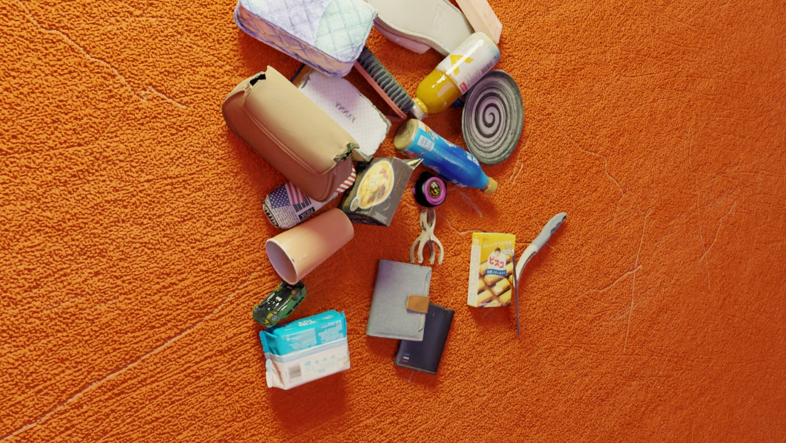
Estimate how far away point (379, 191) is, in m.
1.022
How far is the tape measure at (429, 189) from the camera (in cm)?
115.2
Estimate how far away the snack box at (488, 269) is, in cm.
124.2
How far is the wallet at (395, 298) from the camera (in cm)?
111.8
